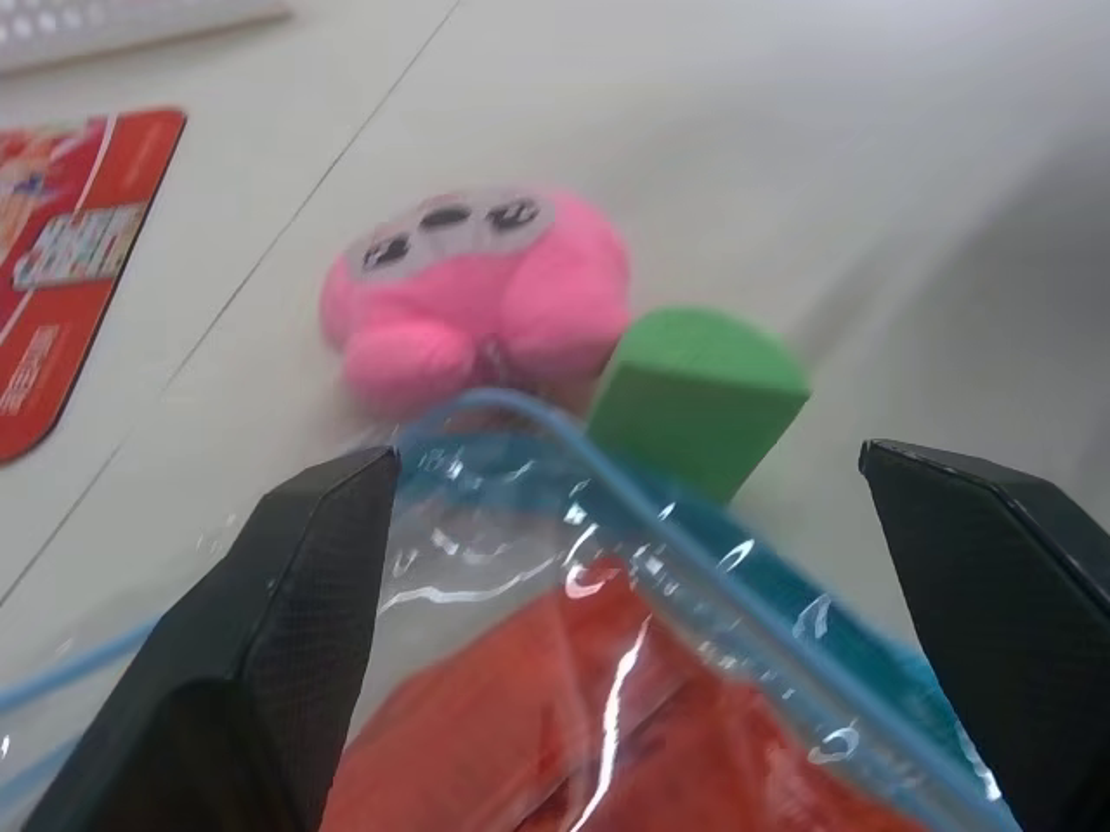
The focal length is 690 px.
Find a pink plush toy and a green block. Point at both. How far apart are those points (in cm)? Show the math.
Pink plush toy: pixel (498, 285), depth ≈ 18.3 cm
Green block: pixel (699, 394), depth ≈ 16.3 cm
Gap across the image ≈ 5.7 cm
Depth gap = 18.3 - 16.3 = 2.0 cm
Distance = √(gap across the image² + depth gap²) = √(5.7² + 2.0²) = 6.0 cm
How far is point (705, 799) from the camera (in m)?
0.134
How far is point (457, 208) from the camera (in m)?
0.202
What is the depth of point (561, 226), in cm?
19.4
